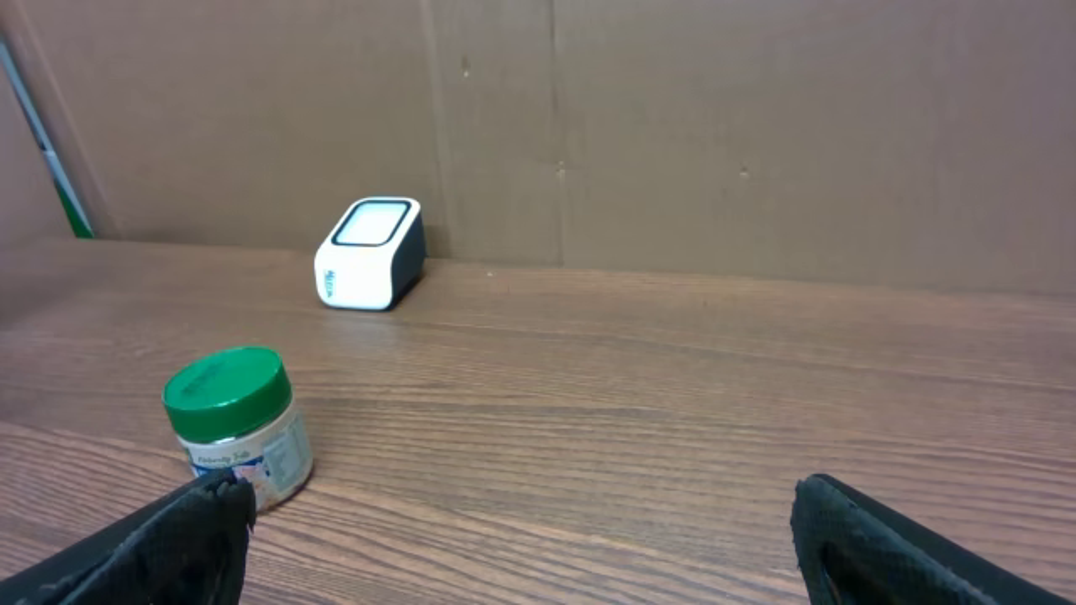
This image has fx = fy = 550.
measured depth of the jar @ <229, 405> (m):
0.298
